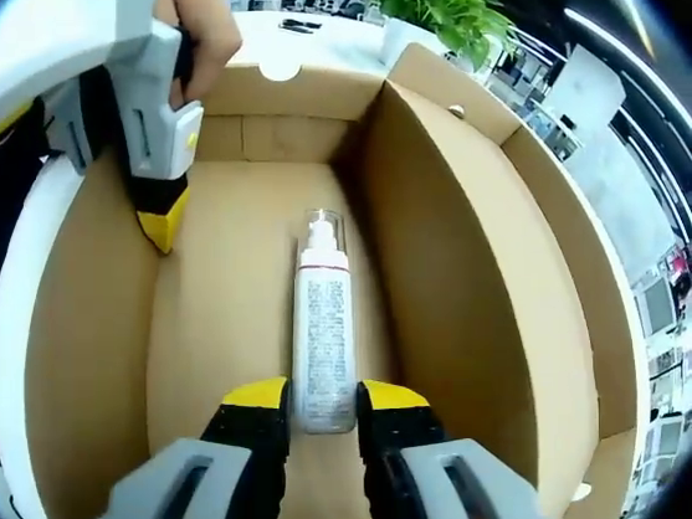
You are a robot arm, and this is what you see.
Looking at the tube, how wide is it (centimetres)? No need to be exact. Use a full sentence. Width-wise, the tube comes in at 3 centimetres.
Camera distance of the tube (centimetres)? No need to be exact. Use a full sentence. Measured from the camera, the tube is 11 centimetres away.
